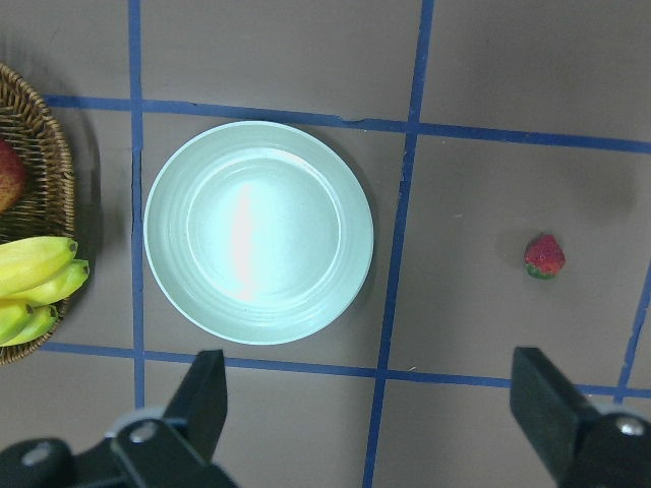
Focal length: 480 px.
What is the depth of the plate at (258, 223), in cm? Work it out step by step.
Actual span ≈ 19.6 cm
Opposite edges: (144, 232), (372, 232)
Span in pixels = 372 - 144 = 228 px
Distance = focal length · actual span / span in pixels = 480 · 19.6 / 228 = 41.3 cm
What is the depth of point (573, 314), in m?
0.450
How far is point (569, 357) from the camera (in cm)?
46.1
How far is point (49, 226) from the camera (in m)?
0.417
